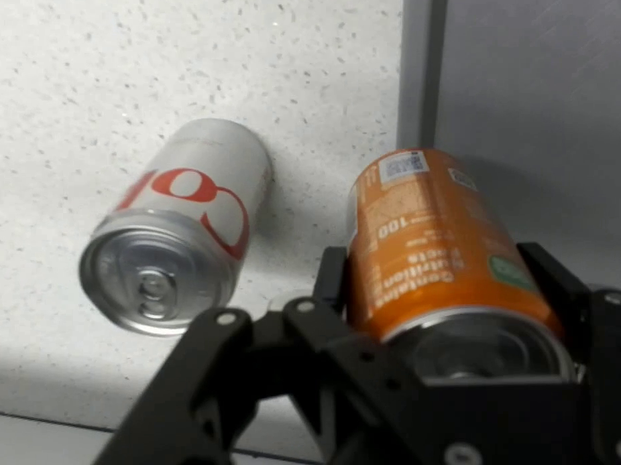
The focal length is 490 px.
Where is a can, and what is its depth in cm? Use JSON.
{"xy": [165, 251], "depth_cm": 17.4}
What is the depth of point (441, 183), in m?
0.165
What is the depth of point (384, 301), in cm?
12.8
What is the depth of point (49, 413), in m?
0.396
